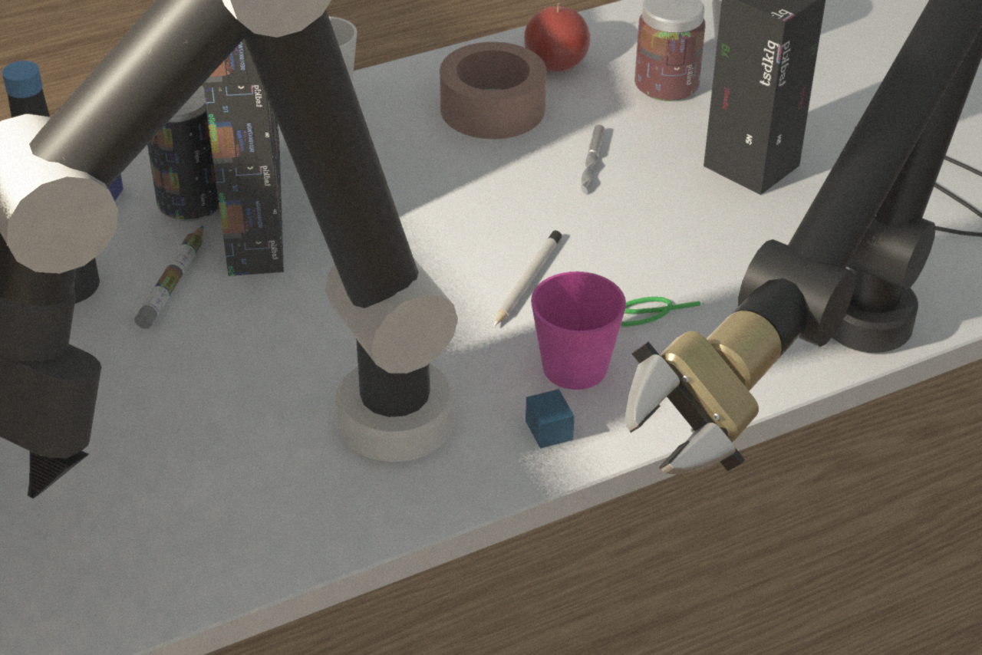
Q1. What depth would a depth sensor at the camera report for the jar near 670,48?
A1. 170 cm

Q2. how far away is point 881,169 from the camera in this shot
A2. 127 cm

Q3. Under 60 cm from the camera, the block near 549,418?
A3. no

Q4. Depth reading at point 270,121?
A4. 147 cm

Q5. how far is it the block near 549,418 to point 391,491
A5. 14 cm

Q6. What depth would a depth sensor at the camera report for the can near 185,163?
A6. 154 cm

Q7. point 353,268 vs point 805,641, which is further away
A7. point 805,641

Q8. What's farther from the viewpoint: point 939,134 or point 738,183?
A8. point 738,183

